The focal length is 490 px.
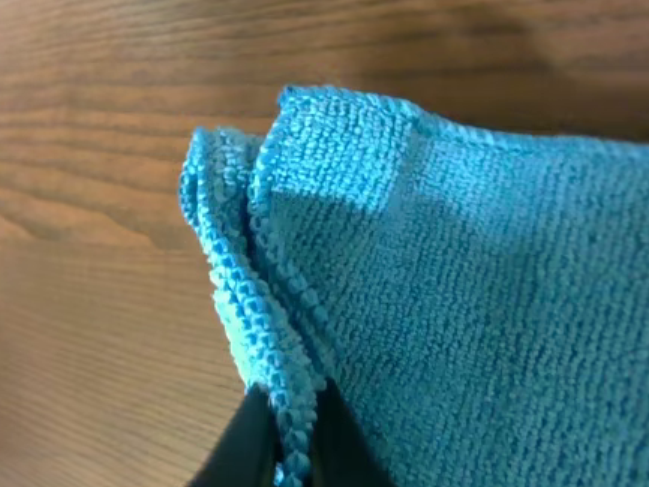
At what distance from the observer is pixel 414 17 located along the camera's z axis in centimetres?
15.9

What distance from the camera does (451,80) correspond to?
6.01 inches

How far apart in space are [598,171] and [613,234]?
0.051ft

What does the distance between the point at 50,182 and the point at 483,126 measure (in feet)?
0.686

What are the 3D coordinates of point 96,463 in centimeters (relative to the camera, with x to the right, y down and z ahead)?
(-10.1, 9.8, 20.9)

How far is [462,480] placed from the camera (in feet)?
0.389

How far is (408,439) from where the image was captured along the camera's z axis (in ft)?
0.393

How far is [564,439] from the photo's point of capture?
0.380ft

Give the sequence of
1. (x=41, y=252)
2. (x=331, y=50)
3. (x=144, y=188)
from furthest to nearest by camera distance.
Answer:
(x=41, y=252) → (x=144, y=188) → (x=331, y=50)

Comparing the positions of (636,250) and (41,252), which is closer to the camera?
(636,250)

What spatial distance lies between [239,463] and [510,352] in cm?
8.2

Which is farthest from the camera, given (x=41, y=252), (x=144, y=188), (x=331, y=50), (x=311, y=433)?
(x=41, y=252)

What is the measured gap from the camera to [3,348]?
0.808ft

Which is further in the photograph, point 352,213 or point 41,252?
point 41,252

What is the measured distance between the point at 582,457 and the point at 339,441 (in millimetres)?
76

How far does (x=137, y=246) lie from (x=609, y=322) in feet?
0.571

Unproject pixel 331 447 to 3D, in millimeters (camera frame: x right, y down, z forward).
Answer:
(1, 27, 66)

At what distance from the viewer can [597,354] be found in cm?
11.7

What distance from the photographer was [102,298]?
0.705 feet

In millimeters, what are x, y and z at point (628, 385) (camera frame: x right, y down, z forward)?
(68, 32, 114)

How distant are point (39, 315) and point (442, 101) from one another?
21.4 centimetres

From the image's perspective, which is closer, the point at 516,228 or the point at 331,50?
the point at 516,228

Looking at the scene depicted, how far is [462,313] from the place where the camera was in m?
0.125
